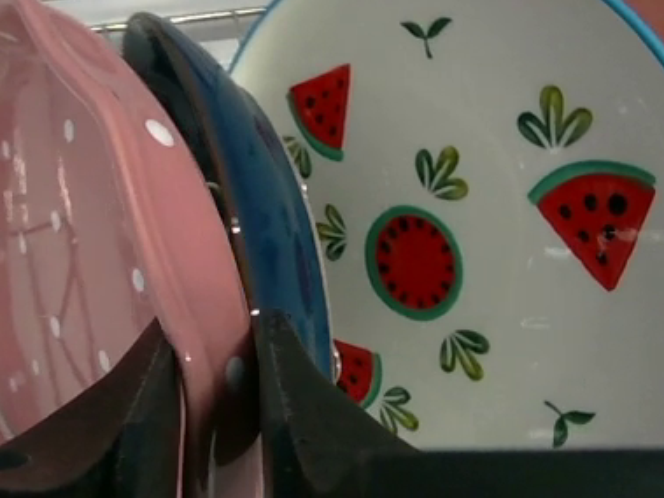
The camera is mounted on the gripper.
Query: What is the depth value of the pink plate located at [42, 267] (meters)? Just the number.
Result: 0.210
Query: Distance of the dark blue plate located at [249, 206] from the lens (meters)? Just the number.
Result: 0.171
Query: Locate a blue-rimmed white plate with one point.
Result: [508, 127]
